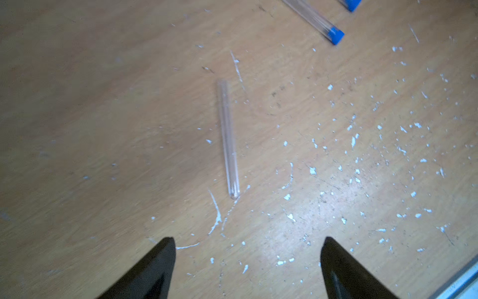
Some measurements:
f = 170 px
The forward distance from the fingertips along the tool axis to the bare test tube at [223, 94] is 179 mm.
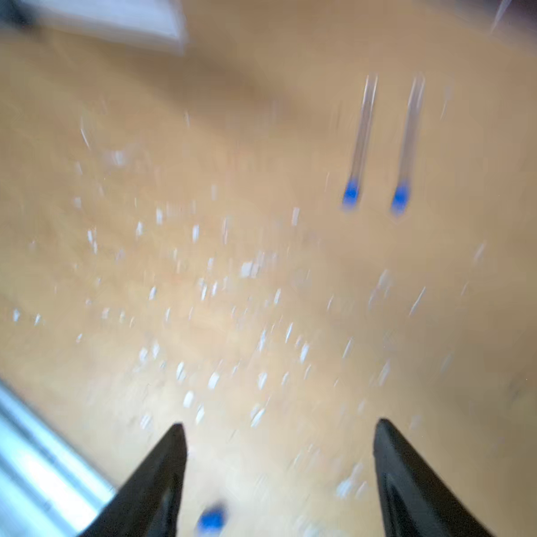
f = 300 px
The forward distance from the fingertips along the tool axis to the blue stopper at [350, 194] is 281 mm.
